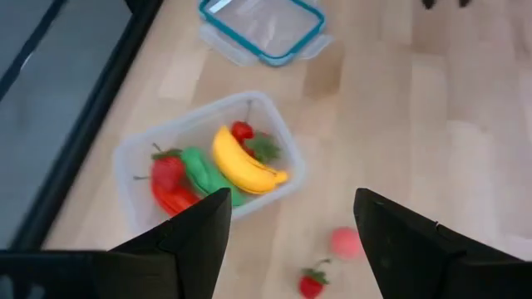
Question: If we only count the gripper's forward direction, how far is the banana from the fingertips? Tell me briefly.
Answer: Roughly 0.155 metres ahead of the tips.

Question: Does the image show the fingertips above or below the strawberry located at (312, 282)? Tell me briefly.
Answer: In the image, the fingertips are above the strawberry located at (312, 282).

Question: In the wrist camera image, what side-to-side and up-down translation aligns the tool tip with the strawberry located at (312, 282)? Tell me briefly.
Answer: About 0.032 metres to the right and 0.150 metres down.

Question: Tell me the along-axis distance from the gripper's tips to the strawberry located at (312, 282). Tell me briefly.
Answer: 0.102 metres ahead.

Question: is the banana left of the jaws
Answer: yes

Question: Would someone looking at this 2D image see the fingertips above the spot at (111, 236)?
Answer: Yes.

